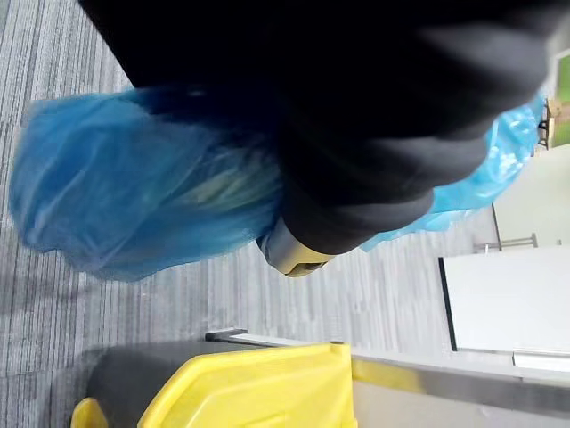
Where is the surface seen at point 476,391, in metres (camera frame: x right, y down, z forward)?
(0.227, 0.206, 0.325)

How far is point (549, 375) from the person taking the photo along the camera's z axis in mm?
301

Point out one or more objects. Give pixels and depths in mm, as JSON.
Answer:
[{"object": "blue bag", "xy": [134, 204], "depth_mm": 94}]

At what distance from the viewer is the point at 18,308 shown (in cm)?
44.9

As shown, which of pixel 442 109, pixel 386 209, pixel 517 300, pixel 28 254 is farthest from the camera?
pixel 517 300

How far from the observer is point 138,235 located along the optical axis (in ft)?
0.326

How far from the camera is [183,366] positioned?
0.293 meters

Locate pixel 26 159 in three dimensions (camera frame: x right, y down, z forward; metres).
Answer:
(-0.094, -0.023, 0.094)

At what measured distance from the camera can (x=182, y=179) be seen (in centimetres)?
8.8

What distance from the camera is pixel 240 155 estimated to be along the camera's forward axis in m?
0.083

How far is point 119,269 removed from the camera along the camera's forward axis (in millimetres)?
110

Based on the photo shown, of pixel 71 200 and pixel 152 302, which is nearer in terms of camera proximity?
pixel 71 200

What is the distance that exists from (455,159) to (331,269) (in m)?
1.080

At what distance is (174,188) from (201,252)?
29 millimetres

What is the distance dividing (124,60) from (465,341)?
2.690 m

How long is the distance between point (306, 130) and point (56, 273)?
0.618 meters

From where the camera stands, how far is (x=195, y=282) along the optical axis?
68.9cm
